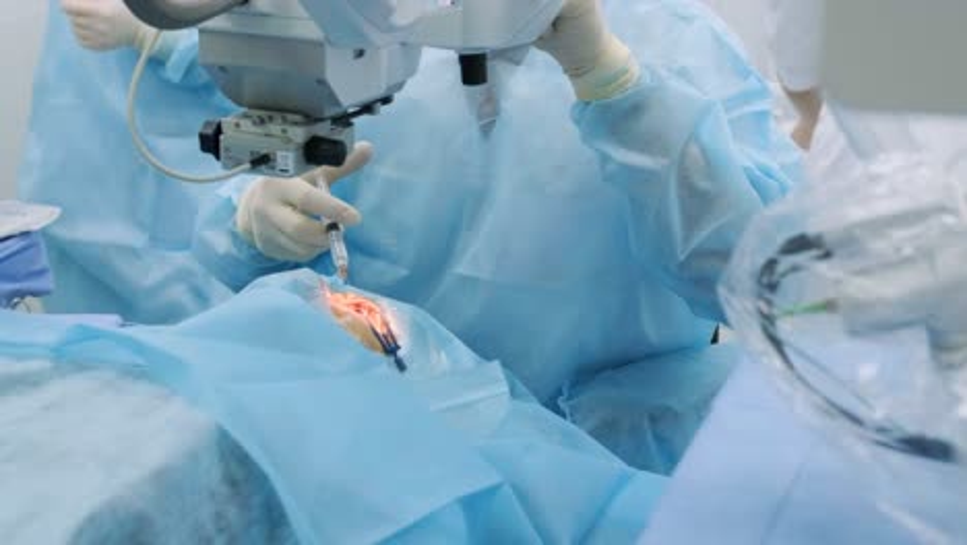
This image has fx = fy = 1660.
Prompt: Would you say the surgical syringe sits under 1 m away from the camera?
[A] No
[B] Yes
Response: [A] No

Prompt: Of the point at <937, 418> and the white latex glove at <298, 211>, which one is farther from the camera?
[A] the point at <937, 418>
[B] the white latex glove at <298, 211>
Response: [B] the white latex glove at <298, 211>

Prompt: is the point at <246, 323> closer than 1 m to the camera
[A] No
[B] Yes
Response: [A] No

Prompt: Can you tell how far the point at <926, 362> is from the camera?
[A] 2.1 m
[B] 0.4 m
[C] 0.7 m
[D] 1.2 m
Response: [D] 1.2 m

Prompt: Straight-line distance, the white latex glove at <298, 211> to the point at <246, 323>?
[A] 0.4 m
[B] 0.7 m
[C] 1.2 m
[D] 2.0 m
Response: [A] 0.4 m

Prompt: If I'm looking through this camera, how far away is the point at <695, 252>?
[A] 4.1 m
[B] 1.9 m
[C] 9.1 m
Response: [B] 1.9 m

